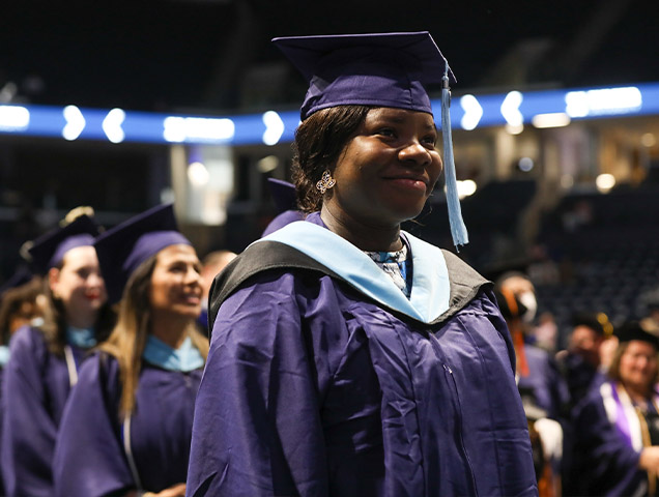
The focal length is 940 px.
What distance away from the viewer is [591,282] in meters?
15.3

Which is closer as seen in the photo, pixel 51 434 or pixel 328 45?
pixel 328 45

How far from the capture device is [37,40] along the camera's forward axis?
1855cm

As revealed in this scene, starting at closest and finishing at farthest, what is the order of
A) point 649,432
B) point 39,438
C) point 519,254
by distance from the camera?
point 39,438 < point 649,432 < point 519,254

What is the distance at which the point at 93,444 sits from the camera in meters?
3.18

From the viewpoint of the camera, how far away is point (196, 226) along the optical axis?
1920cm

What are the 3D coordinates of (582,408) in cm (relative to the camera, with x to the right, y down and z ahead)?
(153, 97, 569)

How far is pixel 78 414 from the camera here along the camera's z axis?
323cm

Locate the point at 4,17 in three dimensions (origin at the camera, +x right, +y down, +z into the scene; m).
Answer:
(-6.31, -4.50, 18.28)

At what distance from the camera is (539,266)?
15.5 metres

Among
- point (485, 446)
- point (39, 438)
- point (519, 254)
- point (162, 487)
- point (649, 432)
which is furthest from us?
point (519, 254)

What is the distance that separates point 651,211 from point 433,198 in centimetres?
1582

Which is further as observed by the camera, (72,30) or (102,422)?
(72,30)

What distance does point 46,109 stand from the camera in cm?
1741

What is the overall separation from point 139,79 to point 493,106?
7.21 meters

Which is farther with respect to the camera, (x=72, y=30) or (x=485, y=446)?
(x=72, y=30)

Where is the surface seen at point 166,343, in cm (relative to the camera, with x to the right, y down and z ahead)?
(-59, 35, 342)

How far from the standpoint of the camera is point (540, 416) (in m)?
4.16

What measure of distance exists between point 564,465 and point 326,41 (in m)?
4.53

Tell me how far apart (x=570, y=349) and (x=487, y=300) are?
5.41m

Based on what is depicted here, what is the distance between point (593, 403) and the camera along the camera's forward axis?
562cm

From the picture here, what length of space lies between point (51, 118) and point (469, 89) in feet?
25.7

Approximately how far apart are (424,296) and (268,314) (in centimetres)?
34
